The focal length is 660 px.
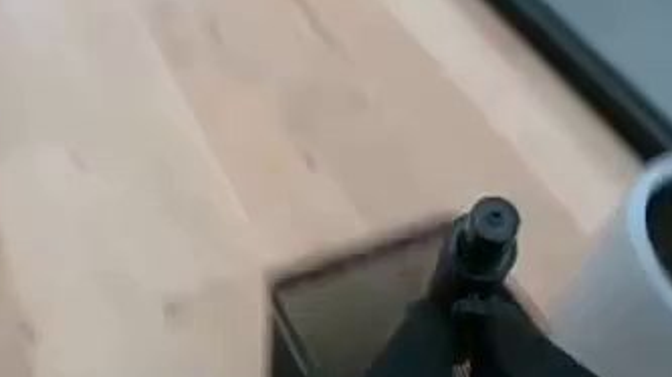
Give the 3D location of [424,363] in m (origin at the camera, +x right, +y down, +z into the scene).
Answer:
(0.011, 0.021, 0.078)

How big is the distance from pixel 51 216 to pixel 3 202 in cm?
2.1

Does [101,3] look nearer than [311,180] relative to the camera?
No

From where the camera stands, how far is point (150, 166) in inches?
11.69

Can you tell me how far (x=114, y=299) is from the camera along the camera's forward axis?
252 millimetres

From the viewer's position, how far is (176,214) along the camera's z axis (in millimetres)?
281

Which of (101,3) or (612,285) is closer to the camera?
(612,285)

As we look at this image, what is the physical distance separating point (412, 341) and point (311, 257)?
190mm

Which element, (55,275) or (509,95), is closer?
(55,275)

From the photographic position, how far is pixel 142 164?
0.297 meters

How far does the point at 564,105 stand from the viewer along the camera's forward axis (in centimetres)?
36.0

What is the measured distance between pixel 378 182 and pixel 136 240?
110 millimetres

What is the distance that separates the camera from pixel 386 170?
0.313m

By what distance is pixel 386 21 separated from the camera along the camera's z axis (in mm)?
393

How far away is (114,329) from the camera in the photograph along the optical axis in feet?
0.800

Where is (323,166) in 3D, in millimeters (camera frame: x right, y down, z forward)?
(-5, -10, 309)

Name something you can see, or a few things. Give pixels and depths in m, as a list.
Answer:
- thin black pen [479,238]: 0.095 m

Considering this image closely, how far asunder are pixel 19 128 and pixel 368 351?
228mm
